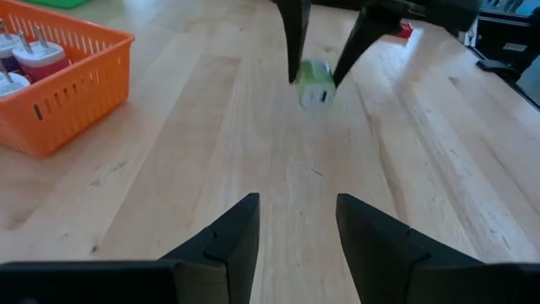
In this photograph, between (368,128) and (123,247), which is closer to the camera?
(123,247)

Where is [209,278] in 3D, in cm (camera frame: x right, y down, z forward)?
(-1.1, 2.2, 4.9)

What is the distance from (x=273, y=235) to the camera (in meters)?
0.169

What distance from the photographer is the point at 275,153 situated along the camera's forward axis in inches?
8.75

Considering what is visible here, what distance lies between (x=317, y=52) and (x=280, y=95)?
0.130 m

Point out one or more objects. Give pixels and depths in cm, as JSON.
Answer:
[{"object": "block", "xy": [315, 84], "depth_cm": 23.2}]

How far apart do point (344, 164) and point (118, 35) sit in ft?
0.682

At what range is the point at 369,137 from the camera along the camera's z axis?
0.252 metres

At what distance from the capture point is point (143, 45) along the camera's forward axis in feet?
1.070

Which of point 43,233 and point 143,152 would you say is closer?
point 43,233

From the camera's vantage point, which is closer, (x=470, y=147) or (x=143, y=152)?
(x=143, y=152)

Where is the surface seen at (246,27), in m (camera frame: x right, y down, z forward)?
(-0.038, -0.190, 0.406)

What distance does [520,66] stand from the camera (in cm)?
59.3

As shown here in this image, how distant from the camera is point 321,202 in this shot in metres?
0.192

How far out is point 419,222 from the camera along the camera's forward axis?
19.0 centimetres

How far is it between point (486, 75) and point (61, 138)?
0.514 metres

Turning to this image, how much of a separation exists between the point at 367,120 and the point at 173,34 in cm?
27.3

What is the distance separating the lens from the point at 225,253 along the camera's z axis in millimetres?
62
